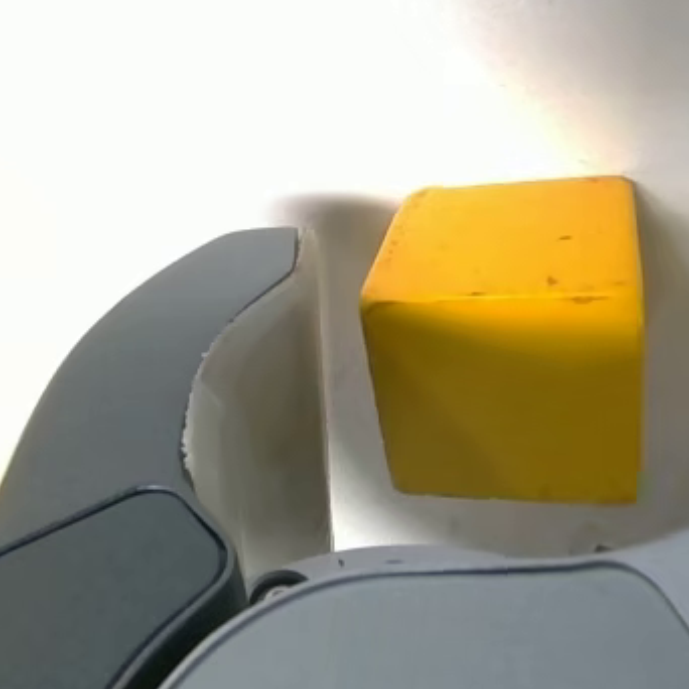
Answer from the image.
The yellow cube length?
Answer:
Approx. 5.3 cm.
Is the yellow cube more than 2 cm in width? Yes or no?
Answer:
Yes.
I'd like the distance from the camera to the yellow cube.
Answer:
Approx. 10.6 cm.
